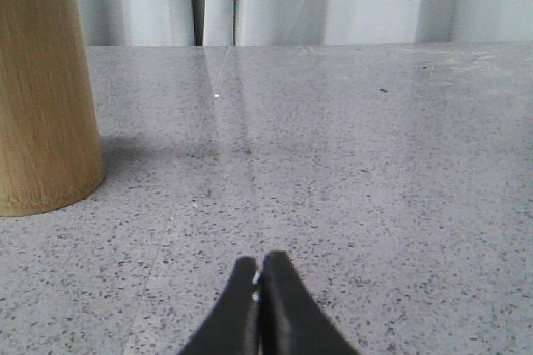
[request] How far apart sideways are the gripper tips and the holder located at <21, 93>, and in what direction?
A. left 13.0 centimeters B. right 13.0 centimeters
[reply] A
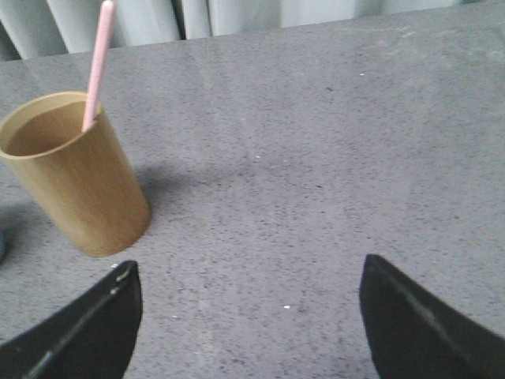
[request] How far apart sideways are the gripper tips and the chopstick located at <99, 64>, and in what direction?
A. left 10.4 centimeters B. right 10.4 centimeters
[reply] A
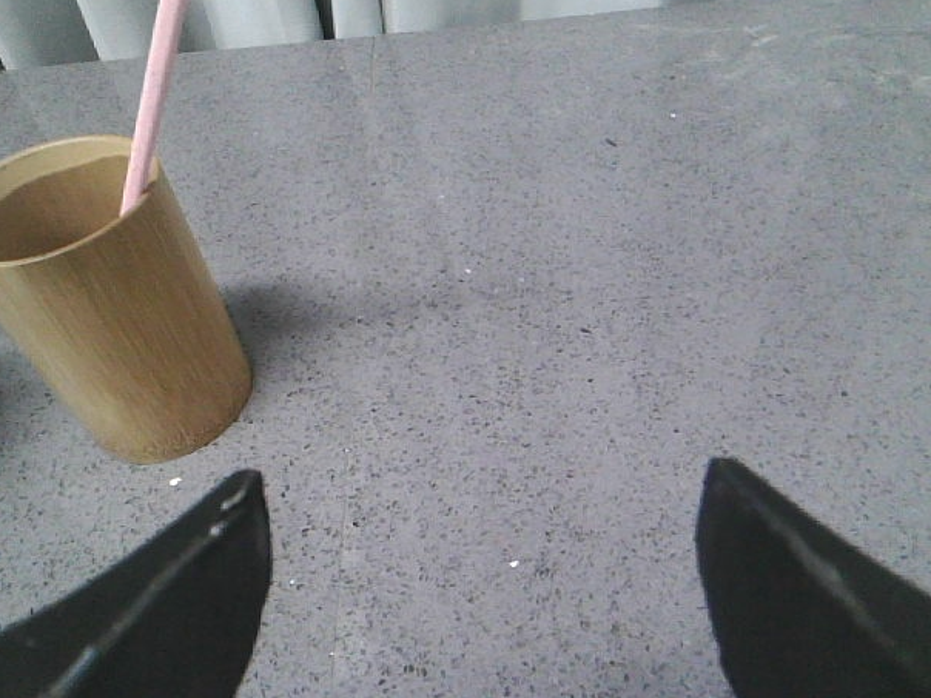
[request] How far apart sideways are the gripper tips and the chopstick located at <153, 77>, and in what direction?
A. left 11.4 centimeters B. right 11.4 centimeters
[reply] A
